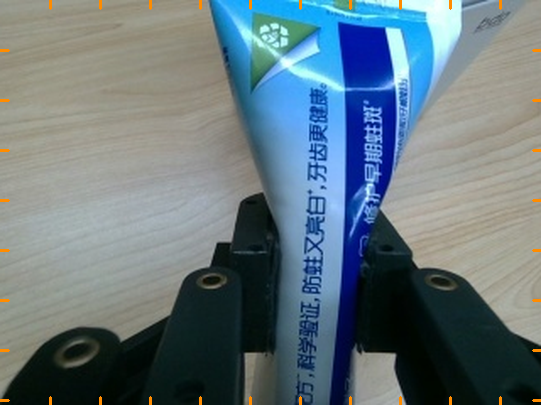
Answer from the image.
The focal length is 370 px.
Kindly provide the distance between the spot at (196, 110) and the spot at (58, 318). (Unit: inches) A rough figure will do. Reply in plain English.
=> Straight-line distance, the spot at (196, 110) to the spot at (58, 318): 6 inches.
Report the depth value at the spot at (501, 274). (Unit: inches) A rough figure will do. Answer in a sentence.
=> The distance between the camera and the spot at (501, 274) comes out to 9 inches.
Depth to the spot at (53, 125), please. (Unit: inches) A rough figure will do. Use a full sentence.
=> Relative to the camera, the spot at (53, 125) sits at a depth of 9 inches.
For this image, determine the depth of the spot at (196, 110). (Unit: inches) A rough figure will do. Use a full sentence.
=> In camera coordinates, the spot at (196, 110) has a depth of 10 inches.
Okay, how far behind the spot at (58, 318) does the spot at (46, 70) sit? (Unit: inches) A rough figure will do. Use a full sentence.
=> The spot at (46, 70) is more remote from the camera than the spot at (58, 318) by 2 inches.
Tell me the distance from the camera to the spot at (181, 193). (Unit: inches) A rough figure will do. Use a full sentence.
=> From the viewpoint of this photo, the spot at (181, 193) is 9 inches away.
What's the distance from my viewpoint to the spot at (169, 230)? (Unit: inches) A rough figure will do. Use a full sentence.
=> Relative to the camera, the spot at (169, 230) sits at a depth of 9 inches.
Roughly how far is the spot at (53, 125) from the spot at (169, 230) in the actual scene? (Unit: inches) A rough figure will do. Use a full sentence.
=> distance from the spot at (53, 125) to the spot at (169, 230) is roughly 4 inches
